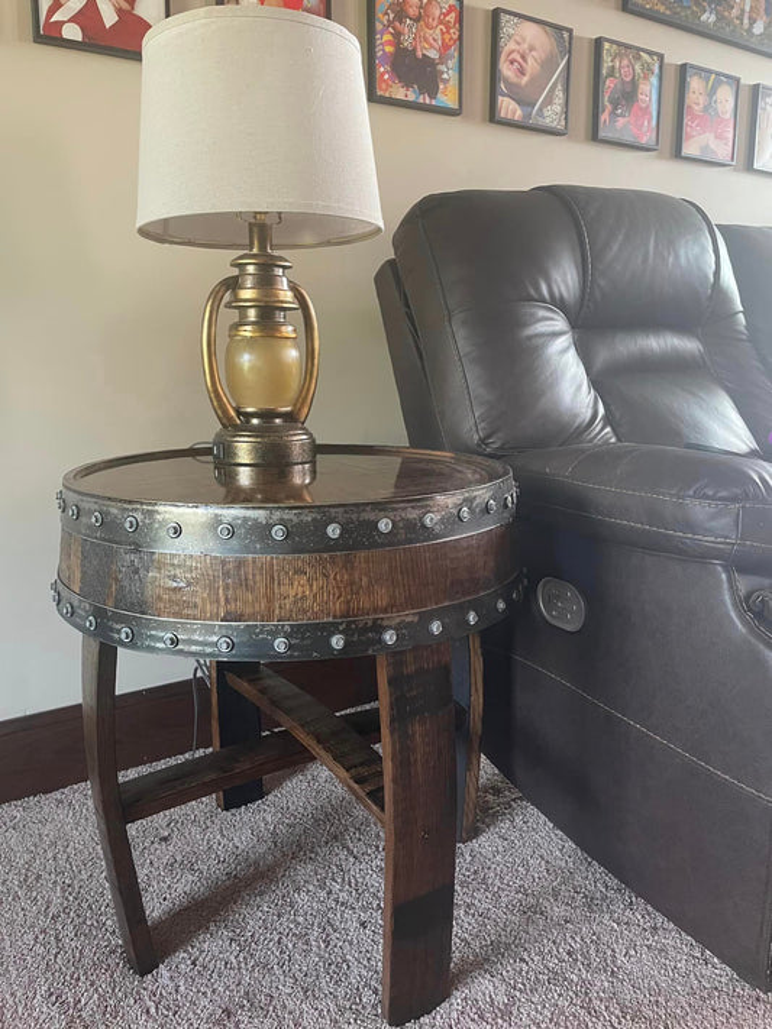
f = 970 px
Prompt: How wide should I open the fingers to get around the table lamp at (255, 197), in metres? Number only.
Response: 0.300

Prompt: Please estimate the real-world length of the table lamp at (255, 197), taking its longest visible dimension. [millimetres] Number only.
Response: 579

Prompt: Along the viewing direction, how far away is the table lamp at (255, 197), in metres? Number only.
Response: 1.192

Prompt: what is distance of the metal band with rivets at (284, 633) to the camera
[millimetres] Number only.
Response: 1088

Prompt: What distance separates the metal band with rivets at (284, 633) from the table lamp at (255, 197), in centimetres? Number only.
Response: 53.5

